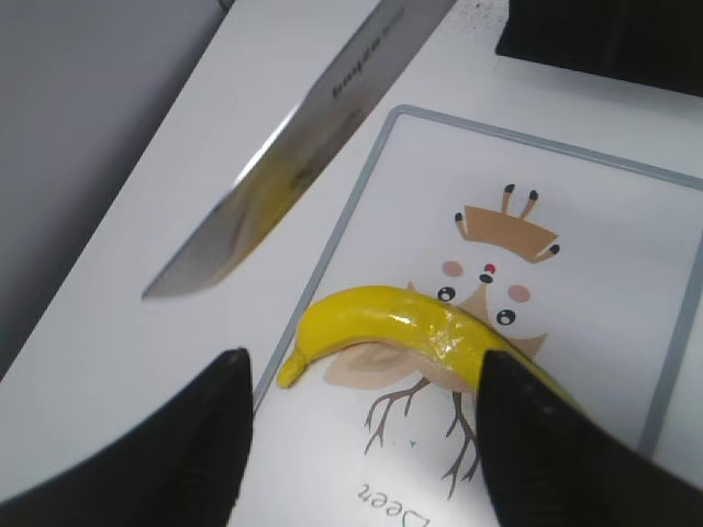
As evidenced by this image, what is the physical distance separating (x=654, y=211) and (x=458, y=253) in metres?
0.118

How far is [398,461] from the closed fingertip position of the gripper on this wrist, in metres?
0.217

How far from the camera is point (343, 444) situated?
32.6cm

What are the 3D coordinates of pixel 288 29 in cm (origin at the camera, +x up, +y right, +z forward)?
(17.7, -5.4, 43.9)

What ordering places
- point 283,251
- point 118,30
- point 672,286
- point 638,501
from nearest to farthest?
point 638,501
point 672,286
point 283,251
point 118,30

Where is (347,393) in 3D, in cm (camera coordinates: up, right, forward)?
(-9.1, -0.4, 33.5)

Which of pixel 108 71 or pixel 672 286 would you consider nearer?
pixel 672 286

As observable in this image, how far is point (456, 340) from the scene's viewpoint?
11.90 inches

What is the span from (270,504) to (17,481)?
28.6 cm

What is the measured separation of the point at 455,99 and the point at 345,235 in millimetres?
125

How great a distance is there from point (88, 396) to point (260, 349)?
0.431 feet

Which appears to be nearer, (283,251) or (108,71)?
(283,251)

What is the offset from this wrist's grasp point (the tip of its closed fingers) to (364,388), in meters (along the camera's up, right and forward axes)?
(-0.054, 0.004, 0.213)

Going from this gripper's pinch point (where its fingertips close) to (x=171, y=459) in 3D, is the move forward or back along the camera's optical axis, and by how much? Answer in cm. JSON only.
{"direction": "back", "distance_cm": 2.9}

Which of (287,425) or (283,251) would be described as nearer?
(287,425)

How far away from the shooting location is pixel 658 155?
33.8 cm

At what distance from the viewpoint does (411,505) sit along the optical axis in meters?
0.307

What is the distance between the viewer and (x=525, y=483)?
0.109 meters

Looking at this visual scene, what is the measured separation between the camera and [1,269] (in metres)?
0.404

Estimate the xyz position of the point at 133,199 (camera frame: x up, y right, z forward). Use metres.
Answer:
(0.038, -0.173, 0.425)

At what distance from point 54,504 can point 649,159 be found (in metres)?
0.361

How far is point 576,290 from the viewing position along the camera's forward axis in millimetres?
320

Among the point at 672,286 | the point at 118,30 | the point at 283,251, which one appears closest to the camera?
the point at 672,286

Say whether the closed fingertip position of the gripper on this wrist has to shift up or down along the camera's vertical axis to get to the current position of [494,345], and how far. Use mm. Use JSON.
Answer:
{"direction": "down", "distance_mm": 22}

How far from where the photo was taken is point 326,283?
362 millimetres

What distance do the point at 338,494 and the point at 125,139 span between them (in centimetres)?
32.6

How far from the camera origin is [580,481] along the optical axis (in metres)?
0.086
